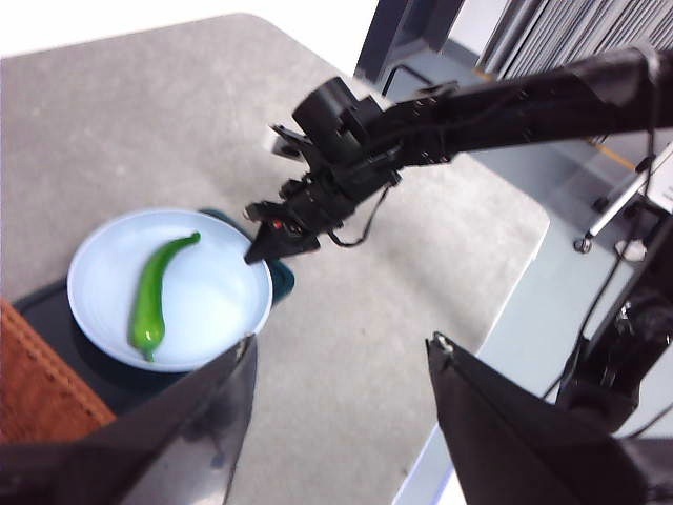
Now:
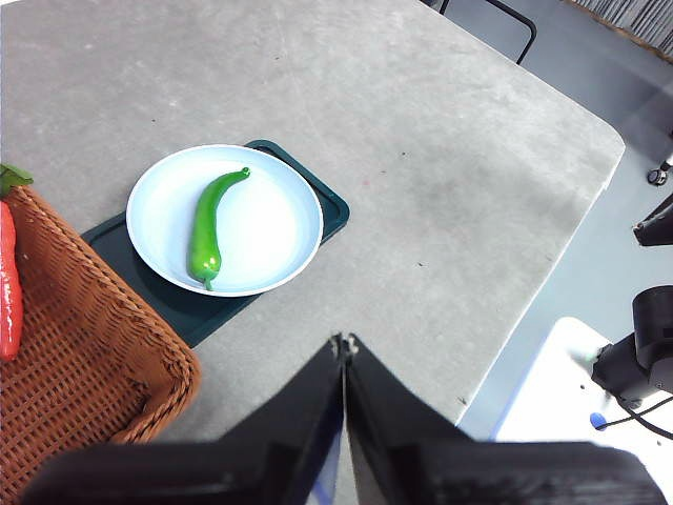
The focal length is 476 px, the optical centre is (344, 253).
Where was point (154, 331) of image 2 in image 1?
[85, 408]
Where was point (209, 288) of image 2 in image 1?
[150, 360]
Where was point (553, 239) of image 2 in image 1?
[487, 307]
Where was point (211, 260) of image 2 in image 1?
[154, 330]
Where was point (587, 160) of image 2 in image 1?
[516, 233]
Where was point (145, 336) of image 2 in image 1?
[75, 413]
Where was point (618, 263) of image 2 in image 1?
[552, 326]
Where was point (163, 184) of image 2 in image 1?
[105, 251]
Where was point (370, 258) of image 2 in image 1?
[314, 326]
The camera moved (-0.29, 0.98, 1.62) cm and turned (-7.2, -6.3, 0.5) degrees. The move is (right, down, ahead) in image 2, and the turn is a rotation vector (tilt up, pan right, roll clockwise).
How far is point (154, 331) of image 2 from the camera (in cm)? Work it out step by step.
Same point in image 1: (85, 408)
Lens distortion: small
With the camera's turn undone = (85, 408) rotated by (7.2, 6.3, -0.5) degrees = (157, 340)
Parallax in y = 340 − 331 = 9 px, too small to triangulate
Estimated depth ≈ 38.6 cm
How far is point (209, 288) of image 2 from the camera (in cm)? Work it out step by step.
Same point in image 1: (150, 360)
Lens distortion: small
With the camera's turn undone = (150, 360) rotated by (7.2, 6.3, -0.5) degrees = (212, 297)
Parallax in y = 297 − 288 = 9 px, too small to triangulate
Estimated depth ≈ 47.9 cm
